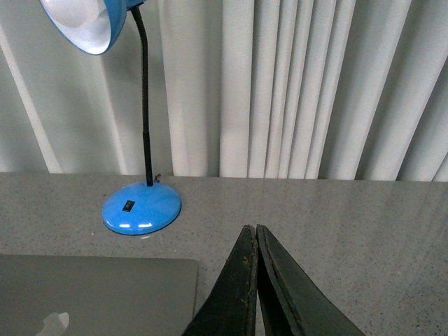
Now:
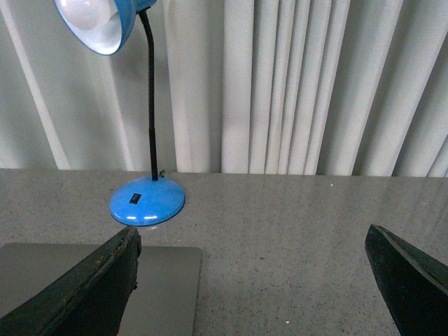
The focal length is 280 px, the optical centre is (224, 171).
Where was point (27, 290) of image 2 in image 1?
[10, 308]
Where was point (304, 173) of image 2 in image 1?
[305, 177]
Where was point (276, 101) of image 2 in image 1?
[277, 103]
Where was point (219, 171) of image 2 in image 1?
[217, 175]
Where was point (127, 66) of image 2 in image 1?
[120, 65]
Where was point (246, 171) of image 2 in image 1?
[245, 175]
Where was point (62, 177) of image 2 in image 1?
[53, 181]
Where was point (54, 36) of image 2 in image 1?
[42, 33]
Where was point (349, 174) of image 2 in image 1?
[352, 179]
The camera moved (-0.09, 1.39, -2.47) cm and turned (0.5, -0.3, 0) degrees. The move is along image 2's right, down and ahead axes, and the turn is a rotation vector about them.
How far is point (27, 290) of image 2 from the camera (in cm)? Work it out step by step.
Match in image 1: (10, 308)
Lens distortion: small
Without the rotation = (10, 308) rotated by (-0.5, 0.3, 0) degrees = (11, 310)
Parallax in y = 310 - 290 = 20 px
Pixels from centre = 310 - 171 = 139 px
Depth = (focal length × move down - pixels from centre × move ahead) / parallax = (280 × 1.39 - 139 × (-2.47)) / 20 = (389.2 - (-343.33)) / 20 = 732.53 / 20 = 36.6 cm
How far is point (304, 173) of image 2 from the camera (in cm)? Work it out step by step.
Match in image 1: (305, 177)
Lens distortion: small
Without the rotation = (305, 177) rotated by (-0.5, 0.3, 0) degrees = (307, 179)
Parallax in y = 179 - 173 = 6 px, too small to triangulate
Depth by eye ≈ 63.8 cm
